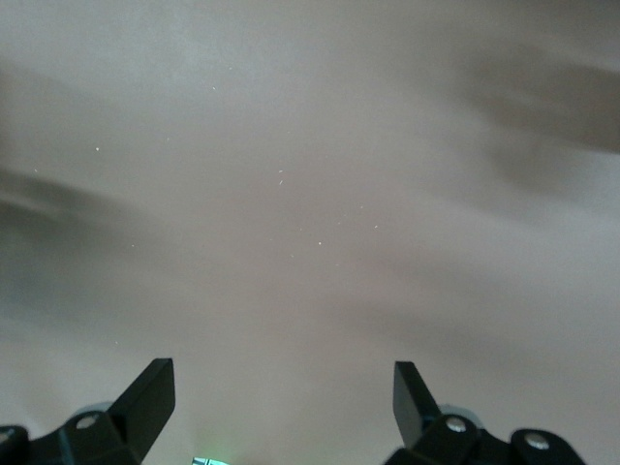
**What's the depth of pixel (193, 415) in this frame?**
63.6 centimetres

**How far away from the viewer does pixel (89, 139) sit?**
52.9 centimetres

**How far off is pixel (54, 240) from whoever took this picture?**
57.1 centimetres

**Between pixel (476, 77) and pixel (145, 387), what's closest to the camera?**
pixel (145, 387)

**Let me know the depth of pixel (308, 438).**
63.3 centimetres

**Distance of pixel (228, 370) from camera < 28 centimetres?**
no

